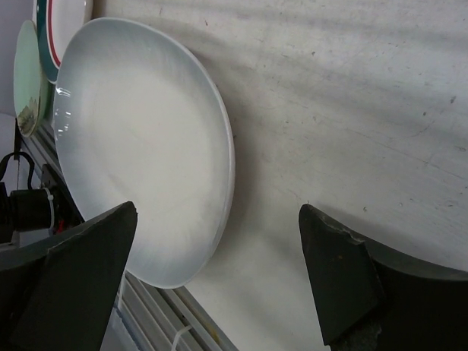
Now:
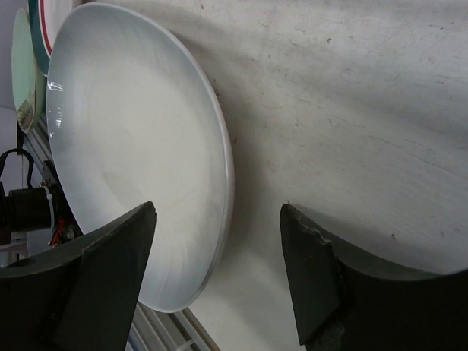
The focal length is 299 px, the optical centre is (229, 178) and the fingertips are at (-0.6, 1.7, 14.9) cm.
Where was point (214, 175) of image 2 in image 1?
[216, 168]
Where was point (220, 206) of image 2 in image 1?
[222, 195]
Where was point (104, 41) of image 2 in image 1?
[113, 50]
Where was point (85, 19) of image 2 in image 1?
[97, 31]
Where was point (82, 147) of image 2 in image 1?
[88, 147]
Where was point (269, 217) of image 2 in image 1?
[263, 201]
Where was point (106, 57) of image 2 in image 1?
[116, 65]
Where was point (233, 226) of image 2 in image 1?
[233, 210]
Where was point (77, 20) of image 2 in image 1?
[89, 33]
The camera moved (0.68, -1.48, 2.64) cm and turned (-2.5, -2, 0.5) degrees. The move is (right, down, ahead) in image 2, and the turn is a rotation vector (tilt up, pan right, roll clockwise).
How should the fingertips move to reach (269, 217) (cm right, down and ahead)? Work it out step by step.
Same point in image 1: (263, 201)
Lens distortion: small
Without the rotation = (263, 201) rotated by (2.5, 2, -0.5) degrees = (274, 188)
Shift in y = 188 - 217 = -29 px
Pixels from centre = 188 - 178 = 10 px
Depth = (focal length × move down - pixels from centre × move ahead) / shift = (299 × (-1.48) - 10 × 2.64) / (-29) = (-442.52 - 26.4) / (-29) = -468.92 / (-29) = 16.2 cm
Right of the camera = (x - centre x) × depth / focal length = (269 - 229) × 16.2 / 299 = 2.2 cm
Down from the camera = (y - centre y) × depth / focal length = (217 - 178) × 16.2 / 299 = 2.1 cm
Offset = (right, down, depth) - fingertips = (2.2, 2.1, 16.2) - (-0.6, 1.7, 14.9) = (2.8, 0.4, 1.3) cm
If I closed now, would that point be between the fingertips? maybe
